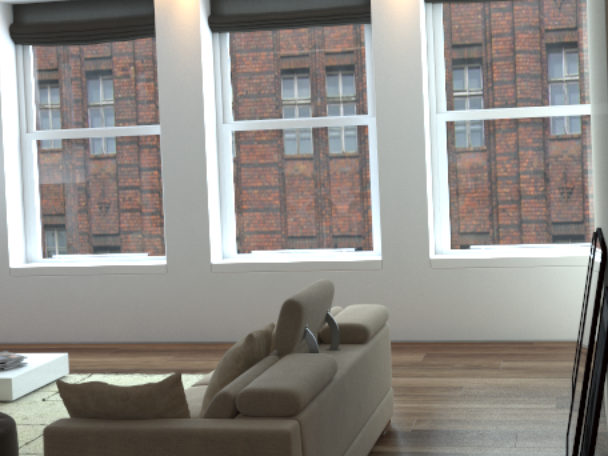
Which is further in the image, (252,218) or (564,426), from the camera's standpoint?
(252,218)

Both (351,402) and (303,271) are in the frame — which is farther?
(303,271)

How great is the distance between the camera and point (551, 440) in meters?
6.41

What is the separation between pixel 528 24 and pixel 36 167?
14.7ft

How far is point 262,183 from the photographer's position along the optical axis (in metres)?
10.1

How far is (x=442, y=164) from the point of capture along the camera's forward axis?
979cm

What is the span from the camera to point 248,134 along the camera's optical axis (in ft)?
33.3

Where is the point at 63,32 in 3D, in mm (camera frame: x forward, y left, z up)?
(10311, 2112, 1715)

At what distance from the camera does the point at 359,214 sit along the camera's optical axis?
32.7 feet

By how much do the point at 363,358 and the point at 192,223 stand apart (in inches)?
165

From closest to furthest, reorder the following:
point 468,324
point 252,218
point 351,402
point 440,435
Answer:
1. point 351,402
2. point 440,435
3. point 468,324
4. point 252,218

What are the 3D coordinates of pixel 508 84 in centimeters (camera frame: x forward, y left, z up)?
(965, -168, 118)

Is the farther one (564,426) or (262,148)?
(262,148)

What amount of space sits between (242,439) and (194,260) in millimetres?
5562

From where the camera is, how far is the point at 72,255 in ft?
34.6

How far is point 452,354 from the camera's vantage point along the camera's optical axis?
9.04 metres

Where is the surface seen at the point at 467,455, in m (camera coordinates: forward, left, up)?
(6.19, -0.85, -1.18)

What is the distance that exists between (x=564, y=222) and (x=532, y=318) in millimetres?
847

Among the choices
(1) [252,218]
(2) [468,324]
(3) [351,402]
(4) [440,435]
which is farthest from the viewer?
(1) [252,218]

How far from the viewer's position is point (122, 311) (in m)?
10.2

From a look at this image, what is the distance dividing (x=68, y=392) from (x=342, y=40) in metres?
5.79

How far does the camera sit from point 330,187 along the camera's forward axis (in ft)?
32.9

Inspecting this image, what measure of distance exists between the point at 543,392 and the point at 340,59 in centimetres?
363
